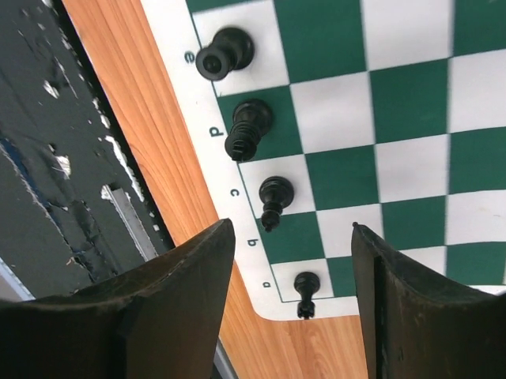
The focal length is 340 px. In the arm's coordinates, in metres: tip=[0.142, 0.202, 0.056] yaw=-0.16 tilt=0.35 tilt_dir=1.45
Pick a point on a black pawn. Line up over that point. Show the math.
Black pawn: at (277, 189)
Where the gripper would land: (296, 179)
Error right in the image ≈ -0.010 m
Error up in the image ≈ -0.003 m
Image right, in the arm's axes = (cos(yaw), sin(yaw)) = (cos(-0.16), sin(-0.16)) = (0.987, -0.159)
Image up, in the arm's axes = (-sin(yaw), cos(yaw)) = (0.159, 0.987)
Move = error right × image right + error up × image up = -0.010 × (0.987, -0.159) + (-0.003) × (0.159, 0.987) = (-0.010, -0.001) m
Goal = tip + move = (0.142, 0.202) + (-0.010, -0.001) = (0.132, 0.201) m
Distance to move = √((-0.010)² + (-0.001)²) = 0.010 m
Lined up to begin with (within 0.02 m)? 0.010 < 0.02, so yes
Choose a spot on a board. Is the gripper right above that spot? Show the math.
Board: at (454, 138)
Where the gripper would land: (296, 179)
Error right in the image ≈ 0.081 m
Error up in the image ≈ 0.024 m
Image right, in the arm's axes = (cos(yaw), sin(yaw)) = (cos(-0.16), sin(-0.16)) = (0.987, -0.159)
Image up, in the arm's axes = (-sin(yaw), cos(yaw)) = (0.159, 0.987)
Move = error right × image right + error up × image up = 0.081 × (0.987, -0.159) + 0.024 × (0.159, 0.987) = (0.084, 0.011) m
Goal = tip + move = (0.142, 0.202) + (0.084, 0.011) = (0.226, 0.213) m
Distance to move = √(0.084² + 0.011²) = 0.085 m
Lined up (within 0.02 m)? 0.085 ≥ 0.02, so no
